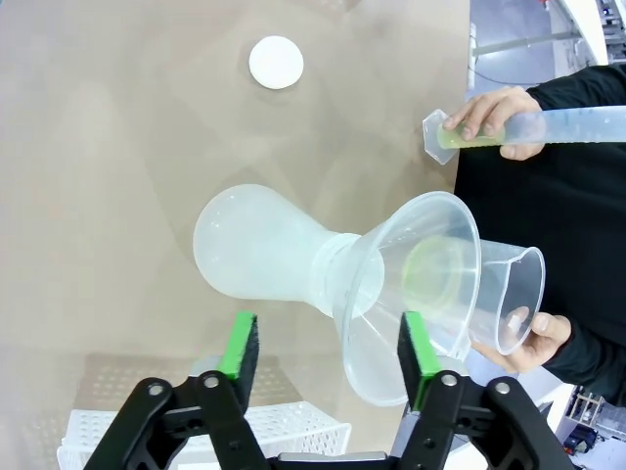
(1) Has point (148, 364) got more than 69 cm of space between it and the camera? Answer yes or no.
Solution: No
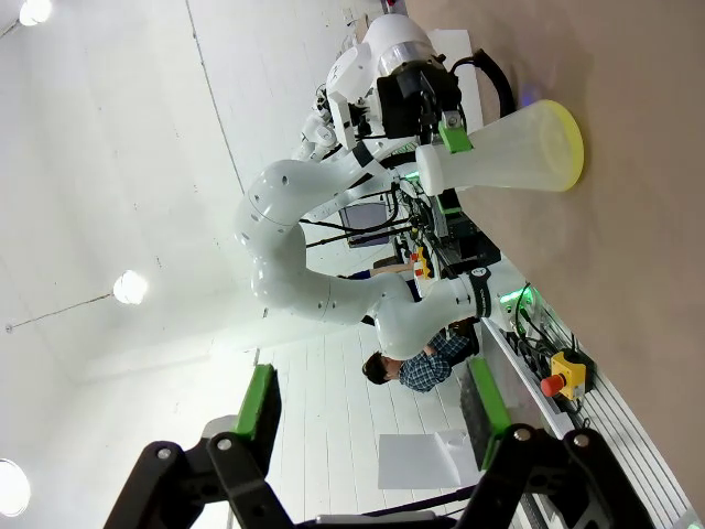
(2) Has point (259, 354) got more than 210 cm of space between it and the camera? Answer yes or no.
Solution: Yes
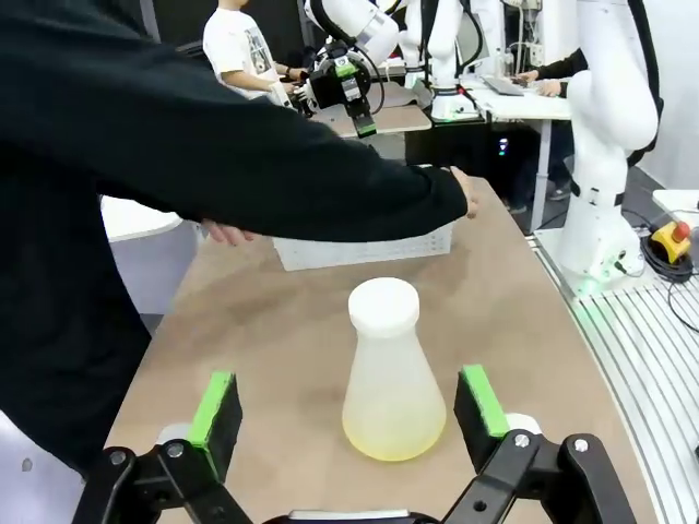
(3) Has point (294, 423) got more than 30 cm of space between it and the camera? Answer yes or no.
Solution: Yes
